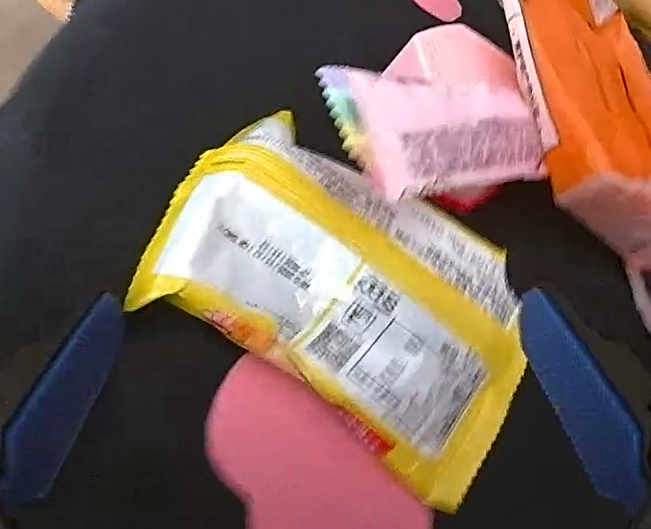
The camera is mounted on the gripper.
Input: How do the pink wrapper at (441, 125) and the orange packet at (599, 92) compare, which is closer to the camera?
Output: the pink wrapper
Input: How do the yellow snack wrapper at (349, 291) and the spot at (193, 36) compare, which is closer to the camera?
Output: the yellow snack wrapper at (349, 291)
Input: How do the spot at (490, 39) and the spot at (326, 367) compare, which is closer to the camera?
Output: the spot at (326, 367)
